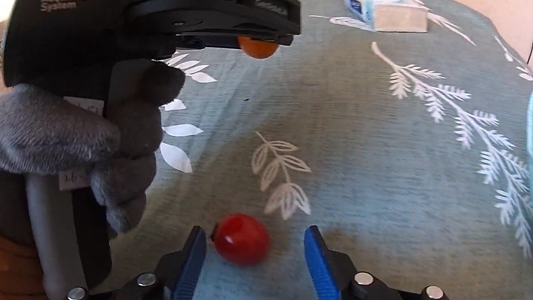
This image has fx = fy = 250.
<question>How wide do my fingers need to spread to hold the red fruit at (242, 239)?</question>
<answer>~3.0 centimeters.</answer>
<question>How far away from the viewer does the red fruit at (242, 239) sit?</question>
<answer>~11.7 centimeters.</answer>
